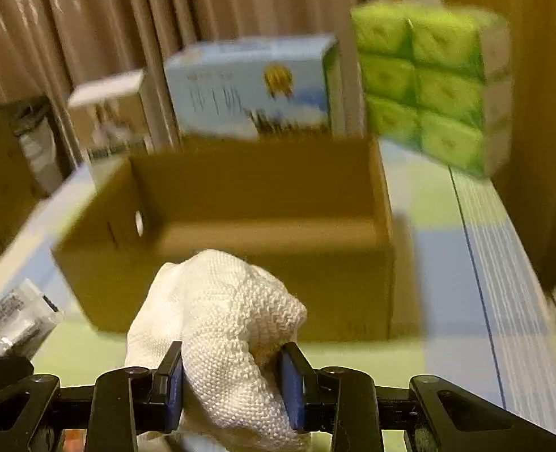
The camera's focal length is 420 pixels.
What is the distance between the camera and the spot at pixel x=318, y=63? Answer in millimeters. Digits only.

580

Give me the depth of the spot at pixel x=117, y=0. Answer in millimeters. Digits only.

1351

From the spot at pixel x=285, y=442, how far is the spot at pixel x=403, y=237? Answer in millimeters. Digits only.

455

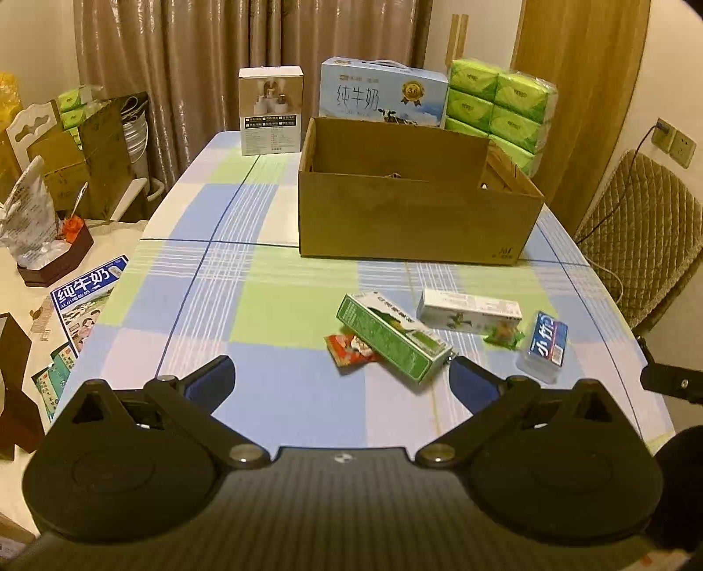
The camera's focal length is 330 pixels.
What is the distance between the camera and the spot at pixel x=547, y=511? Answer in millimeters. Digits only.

37

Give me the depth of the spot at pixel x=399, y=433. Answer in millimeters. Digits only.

279

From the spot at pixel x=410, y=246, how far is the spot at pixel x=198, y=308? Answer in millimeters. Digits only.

285

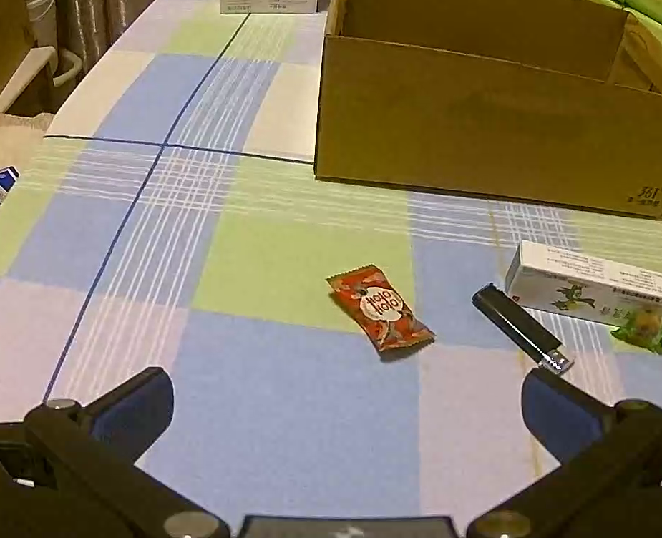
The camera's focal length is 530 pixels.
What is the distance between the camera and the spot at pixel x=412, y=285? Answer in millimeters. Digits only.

368

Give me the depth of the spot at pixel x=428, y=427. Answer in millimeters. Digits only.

294

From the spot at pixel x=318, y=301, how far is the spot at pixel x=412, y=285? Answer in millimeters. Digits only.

67

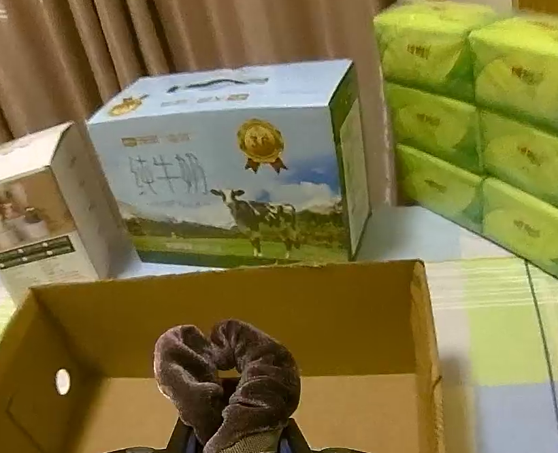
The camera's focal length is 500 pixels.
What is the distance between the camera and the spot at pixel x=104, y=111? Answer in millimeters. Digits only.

535

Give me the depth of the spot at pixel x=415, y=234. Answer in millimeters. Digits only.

585

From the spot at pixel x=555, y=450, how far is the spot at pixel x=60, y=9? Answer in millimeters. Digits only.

1486

